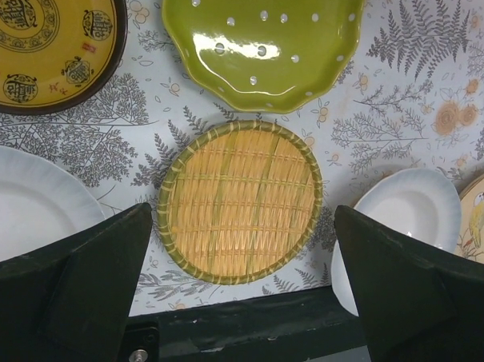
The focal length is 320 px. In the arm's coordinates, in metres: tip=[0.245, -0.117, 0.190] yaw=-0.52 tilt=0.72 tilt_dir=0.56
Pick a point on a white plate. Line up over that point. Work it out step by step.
White plate: at (45, 205)
Spot straight below the gripper: (180, 154)
Gap right in the picture ≈ -0.115 m
Gap up in the picture ≈ -0.039 m
Picture right, in the arm's axes = (cos(yaw), sin(yaw)) = (cos(-0.52), sin(-0.52)) = (0.868, -0.497)
Picture up, in the arm's axes = (-sin(yaw), cos(yaw)) = (0.497, 0.868)
Move = gap right · picture right + gap up · picture up = -0.115 · (0.868, -0.497) + (-0.039) · (0.497, 0.868) = (-0.119, 0.023) m
Goal = tip + move = (0.245, -0.117) + (-0.119, 0.023) = (0.126, -0.094) m
Distance to move = √((-0.119)² + 0.023²) = 0.121 m
Lined up already (within 0.02 m)? 0.121 ≥ 0.02, so no
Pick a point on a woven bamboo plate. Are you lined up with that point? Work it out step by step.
Woven bamboo plate: at (242, 192)
Spot straight below the gripper: (180, 154)
Gap right in the picture ≈ 0.065 m
Gap up in the picture ≈ -0.048 m
Picture right, in the arm's axes = (cos(yaw), sin(yaw)) = (cos(-0.52), sin(-0.52)) = (0.868, -0.497)
Picture up, in the arm's axes = (-sin(yaw), cos(yaw)) = (0.497, 0.868)
Move = gap right · picture right + gap up · picture up = 0.065 · (0.868, -0.497) + (-0.048) · (0.497, 0.868) = (0.033, -0.074) m
Goal = tip + move = (0.245, -0.117) + (0.033, -0.074) = (0.278, -0.191) m
Distance to move = √(0.033² + (-0.074)²) = 0.081 m
Lined up (within 0.02 m)? 0.081 ≥ 0.02, so no
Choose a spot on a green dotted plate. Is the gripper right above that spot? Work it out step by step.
Green dotted plate: at (266, 42)
Spot straight below the gripper: (180, 154)
Gap right in the picture ≈ 0.087 m
Gap up in the picture ≈ 0.099 m
Picture right, in the arm's axes = (cos(yaw), sin(yaw)) = (cos(-0.52), sin(-0.52)) = (0.868, -0.497)
Picture up, in the arm's axes = (-sin(yaw), cos(yaw)) = (0.497, 0.868)
Move = gap right · picture right + gap up · picture up = 0.087 · (0.868, -0.497) + 0.099 · (0.497, 0.868) = (0.125, 0.043) m
Goal = tip + move = (0.245, -0.117) + (0.125, 0.043) = (0.370, -0.074) m
Distance to move = √(0.125² + 0.043²) = 0.132 m
Lined up (within 0.02 m)? 0.132 ≥ 0.02, so no
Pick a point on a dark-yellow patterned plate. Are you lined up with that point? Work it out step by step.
Dark-yellow patterned plate: at (61, 28)
Spot straight below the gripper: (180, 154)
Gap right in the picture ≈ -0.085 m
Gap up in the picture ≈ 0.102 m
Picture right, in the arm's axes = (cos(yaw), sin(yaw)) = (cos(-0.52), sin(-0.52)) = (0.868, -0.497)
Picture up, in the arm's axes = (-sin(yaw), cos(yaw)) = (0.497, 0.868)
Move = gap right · picture right + gap up · picture up = -0.085 · (0.868, -0.497) + 0.102 · (0.497, 0.868) = (-0.023, 0.131) m
Goal = tip + move = (0.245, -0.117) + (-0.023, 0.131) = (0.222, 0.014) m
Distance to move = √((-0.023)² + 0.131²) = 0.133 m
Lined up (within 0.02 m)? 0.133 ≥ 0.02, so no
